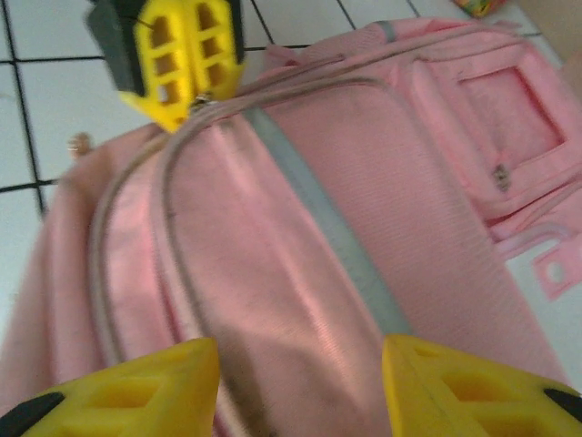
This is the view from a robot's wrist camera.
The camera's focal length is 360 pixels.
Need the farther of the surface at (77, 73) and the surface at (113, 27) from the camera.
surface at (77, 73)

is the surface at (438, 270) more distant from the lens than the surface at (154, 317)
Yes.

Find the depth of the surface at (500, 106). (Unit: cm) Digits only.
25.4

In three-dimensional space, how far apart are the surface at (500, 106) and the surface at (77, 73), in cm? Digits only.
30.5

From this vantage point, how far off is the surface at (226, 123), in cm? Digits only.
14.4

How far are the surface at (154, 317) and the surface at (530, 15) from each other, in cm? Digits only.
61.9

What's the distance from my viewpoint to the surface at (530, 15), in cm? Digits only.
49.6

